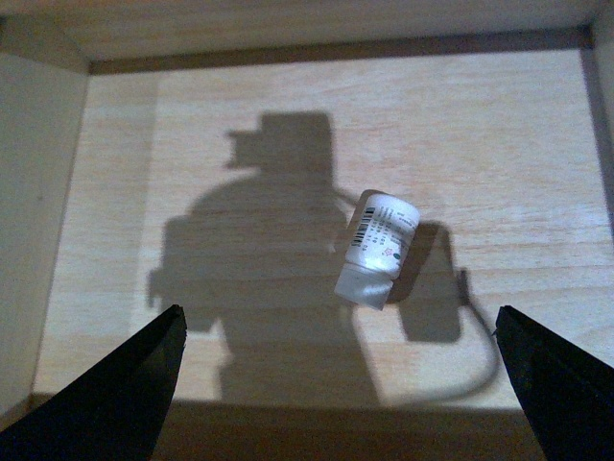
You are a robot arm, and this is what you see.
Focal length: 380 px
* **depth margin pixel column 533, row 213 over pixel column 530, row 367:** 126 mm
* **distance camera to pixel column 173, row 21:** 240 mm
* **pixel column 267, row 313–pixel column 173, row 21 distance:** 191 mm
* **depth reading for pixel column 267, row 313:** 219 mm
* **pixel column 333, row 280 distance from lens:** 219 mm
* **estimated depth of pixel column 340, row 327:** 212 mm
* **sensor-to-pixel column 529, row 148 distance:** 224 mm
